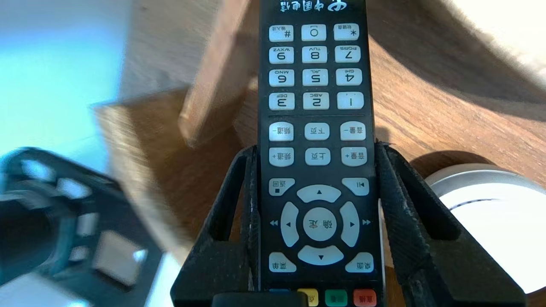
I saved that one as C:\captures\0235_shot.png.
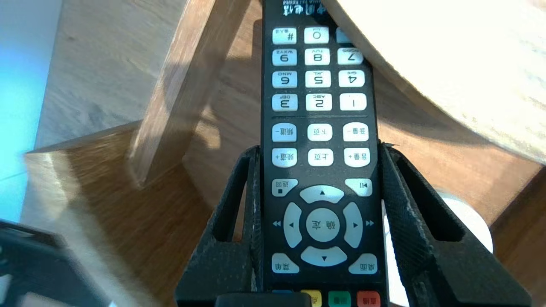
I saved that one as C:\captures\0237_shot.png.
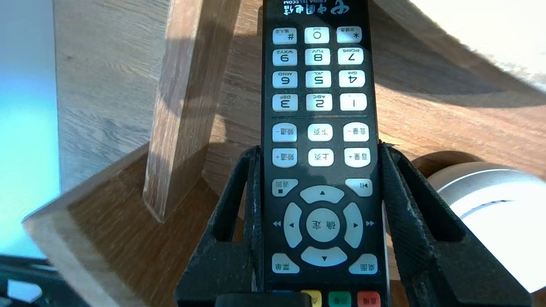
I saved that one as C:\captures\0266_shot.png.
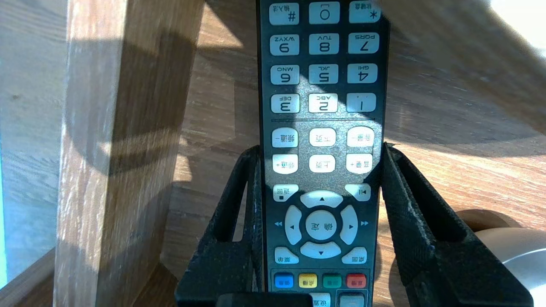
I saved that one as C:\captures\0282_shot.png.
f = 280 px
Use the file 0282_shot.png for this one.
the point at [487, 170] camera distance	13.9 cm.
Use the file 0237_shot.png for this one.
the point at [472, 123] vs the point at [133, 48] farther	The point at [133, 48].
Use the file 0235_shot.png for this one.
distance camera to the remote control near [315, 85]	9.4 cm.
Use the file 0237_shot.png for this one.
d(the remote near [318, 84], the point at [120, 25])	69.2 cm.
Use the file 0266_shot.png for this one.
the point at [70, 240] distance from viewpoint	10.9 cm.
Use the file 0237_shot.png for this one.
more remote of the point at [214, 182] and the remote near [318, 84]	The point at [214, 182].
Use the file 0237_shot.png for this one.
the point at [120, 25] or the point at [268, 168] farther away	The point at [120, 25].
